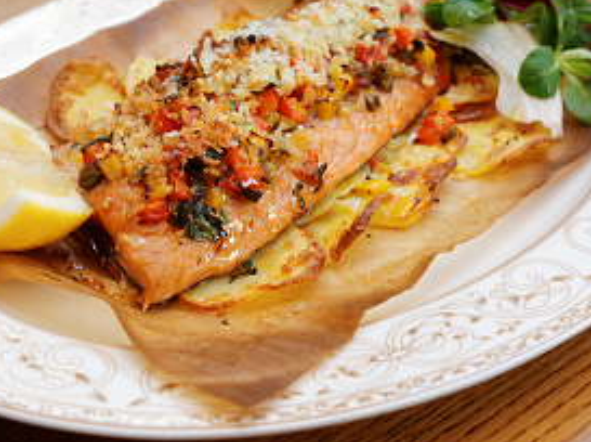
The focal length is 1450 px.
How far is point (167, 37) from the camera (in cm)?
64.4
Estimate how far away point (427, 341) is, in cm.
45.5
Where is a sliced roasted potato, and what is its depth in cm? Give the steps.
Pixel: (263, 271)
Edges: (187, 304), (321, 248)
Span in pixels = sqrt((321 - 187)^2 + (304 - 248)^2) = 145 px
Real span ≈ 5.2 cm
Depth = focal length * real span / span in pixels = 1450 * 5.2 / 145 = 52.0 cm
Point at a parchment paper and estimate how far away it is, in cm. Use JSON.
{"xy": [284, 315], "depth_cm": 48.5}
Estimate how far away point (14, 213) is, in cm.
48.8
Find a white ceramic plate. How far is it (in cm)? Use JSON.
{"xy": [395, 339], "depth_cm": 45.7}
